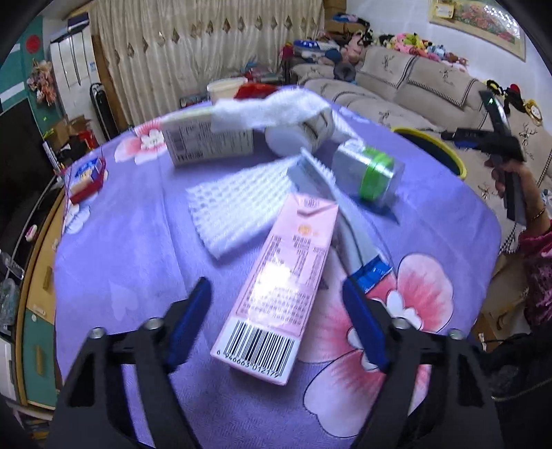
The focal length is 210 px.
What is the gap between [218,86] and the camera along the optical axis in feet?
0.944

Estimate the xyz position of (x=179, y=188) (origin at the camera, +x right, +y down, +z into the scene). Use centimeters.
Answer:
(-11.6, -4.9, 24.0)

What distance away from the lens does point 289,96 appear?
0.696ft

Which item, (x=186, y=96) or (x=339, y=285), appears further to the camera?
(x=186, y=96)

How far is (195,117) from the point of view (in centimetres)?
22.5

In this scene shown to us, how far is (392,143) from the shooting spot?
0.313m

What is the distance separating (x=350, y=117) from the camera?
1.233ft

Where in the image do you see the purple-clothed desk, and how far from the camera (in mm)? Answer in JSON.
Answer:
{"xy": [138, 269], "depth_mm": 168}

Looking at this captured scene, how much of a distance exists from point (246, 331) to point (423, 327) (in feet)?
0.466

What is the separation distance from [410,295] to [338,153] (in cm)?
15.9

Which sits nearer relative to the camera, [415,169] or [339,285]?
[339,285]

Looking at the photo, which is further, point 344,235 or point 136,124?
point 136,124

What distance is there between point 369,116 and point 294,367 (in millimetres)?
1448

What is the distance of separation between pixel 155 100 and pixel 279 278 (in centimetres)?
290.8

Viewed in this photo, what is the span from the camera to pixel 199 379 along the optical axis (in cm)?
11.3

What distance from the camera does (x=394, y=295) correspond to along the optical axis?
0.486 feet

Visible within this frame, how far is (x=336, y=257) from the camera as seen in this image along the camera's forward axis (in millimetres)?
174

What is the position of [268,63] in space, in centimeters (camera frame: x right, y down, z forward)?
(-7.8, -217.9, 219.7)

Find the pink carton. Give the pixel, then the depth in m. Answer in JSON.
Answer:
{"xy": [276, 294], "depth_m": 0.106}
